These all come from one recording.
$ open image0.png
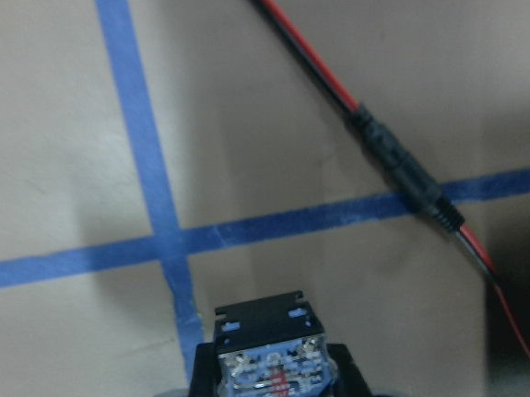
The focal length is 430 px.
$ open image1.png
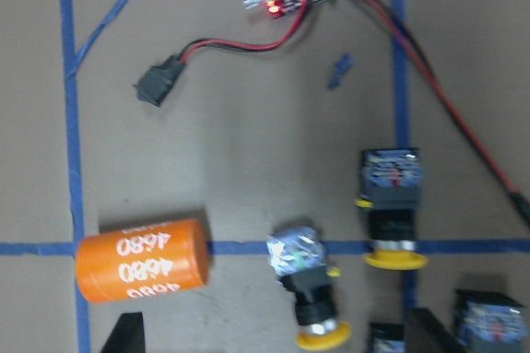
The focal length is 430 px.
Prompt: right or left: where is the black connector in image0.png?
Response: right

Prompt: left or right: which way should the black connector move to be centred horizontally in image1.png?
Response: right

